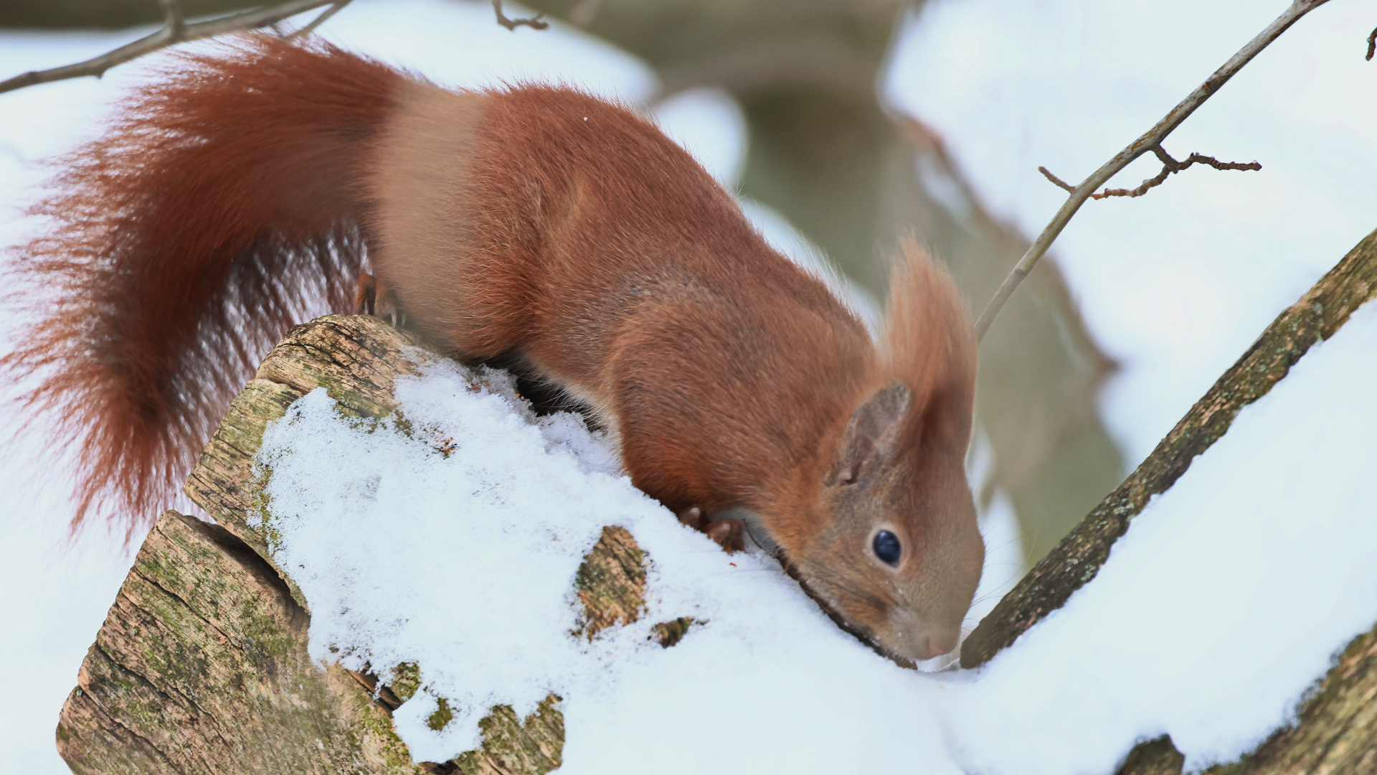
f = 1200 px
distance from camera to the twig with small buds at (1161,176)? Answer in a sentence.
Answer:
The estimated depth of the twig with small buds at (1161,176) from the camera is 11.7 inches.
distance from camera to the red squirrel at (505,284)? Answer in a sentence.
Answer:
The estimated depth of the red squirrel at (505,284) from the camera is 13.1 inches.
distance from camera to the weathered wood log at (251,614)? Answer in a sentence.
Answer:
The estimated depth of the weathered wood log at (251,614) from the camera is 11.0 inches.
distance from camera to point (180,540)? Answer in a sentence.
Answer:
The estimated depth of point (180,540) from the camera is 11.4 inches.
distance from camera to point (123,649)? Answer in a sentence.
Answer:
The estimated depth of point (123,649) from the camera is 11.4 inches.
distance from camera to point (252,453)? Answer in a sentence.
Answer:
The estimated depth of point (252,453) from the camera is 11.3 inches.
